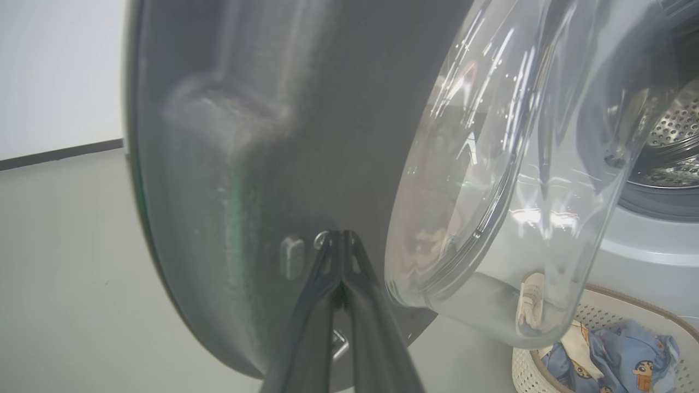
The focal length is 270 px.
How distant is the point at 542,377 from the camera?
421 millimetres

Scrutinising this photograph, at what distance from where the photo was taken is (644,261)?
1.342 feet

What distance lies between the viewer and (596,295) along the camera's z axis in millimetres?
461

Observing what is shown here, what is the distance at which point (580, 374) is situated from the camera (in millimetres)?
469

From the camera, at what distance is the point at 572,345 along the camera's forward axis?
1.615 ft

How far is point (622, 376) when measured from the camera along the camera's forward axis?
438mm
